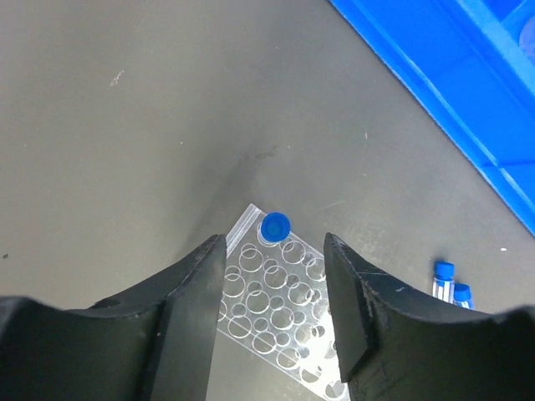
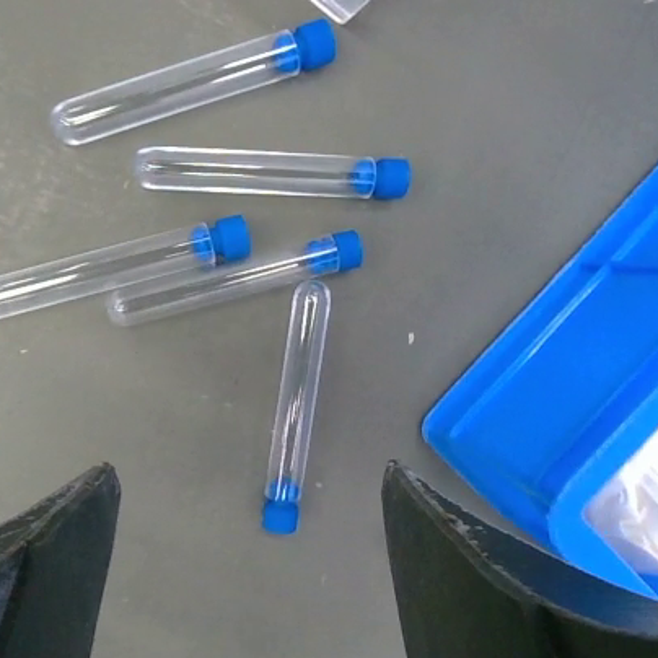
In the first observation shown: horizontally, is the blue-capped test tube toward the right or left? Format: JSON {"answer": "right"}
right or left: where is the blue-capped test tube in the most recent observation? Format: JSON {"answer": "left"}
